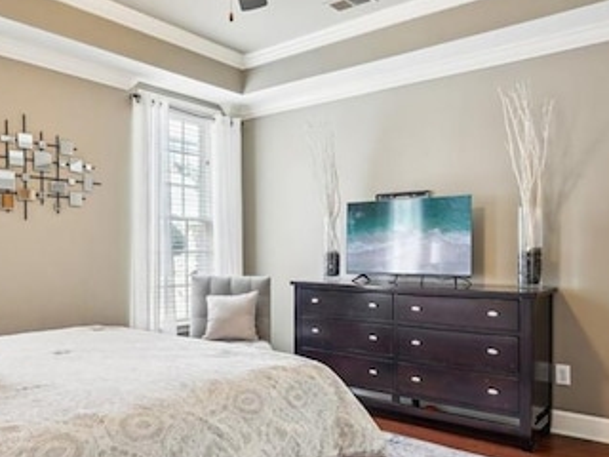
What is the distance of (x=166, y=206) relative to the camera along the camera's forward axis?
4480 millimetres

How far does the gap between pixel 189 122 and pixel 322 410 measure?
3.45 m

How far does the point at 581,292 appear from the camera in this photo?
3.71 metres

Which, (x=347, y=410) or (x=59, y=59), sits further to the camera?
(x=59, y=59)

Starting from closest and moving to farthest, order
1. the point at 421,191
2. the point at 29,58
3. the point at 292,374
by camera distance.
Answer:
the point at 292,374 → the point at 29,58 → the point at 421,191

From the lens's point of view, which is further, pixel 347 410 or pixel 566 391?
pixel 566 391

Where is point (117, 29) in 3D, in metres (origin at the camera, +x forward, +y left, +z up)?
(3.83, 1.33, 1.39)

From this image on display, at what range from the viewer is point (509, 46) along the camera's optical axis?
13.0 feet

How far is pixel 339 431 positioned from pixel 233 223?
3216 millimetres

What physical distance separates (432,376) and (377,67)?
2279 millimetres

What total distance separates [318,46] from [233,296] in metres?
2.09

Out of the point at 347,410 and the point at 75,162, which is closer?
the point at 347,410

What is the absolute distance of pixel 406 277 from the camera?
4172 millimetres

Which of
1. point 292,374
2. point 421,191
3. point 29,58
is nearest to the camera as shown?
point 292,374

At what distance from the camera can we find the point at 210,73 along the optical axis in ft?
15.0

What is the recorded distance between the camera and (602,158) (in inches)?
145

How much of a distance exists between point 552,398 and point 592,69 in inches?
83.6

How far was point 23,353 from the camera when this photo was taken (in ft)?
7.60

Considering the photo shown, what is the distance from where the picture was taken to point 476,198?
4.06m

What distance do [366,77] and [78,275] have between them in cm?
269

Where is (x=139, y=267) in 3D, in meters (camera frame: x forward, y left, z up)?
(4.20, 1.30, -0.31)

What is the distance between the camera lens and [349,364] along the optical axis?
13.3 feet

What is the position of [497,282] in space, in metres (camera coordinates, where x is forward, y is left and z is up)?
(3.97, -1.31, -0.38)
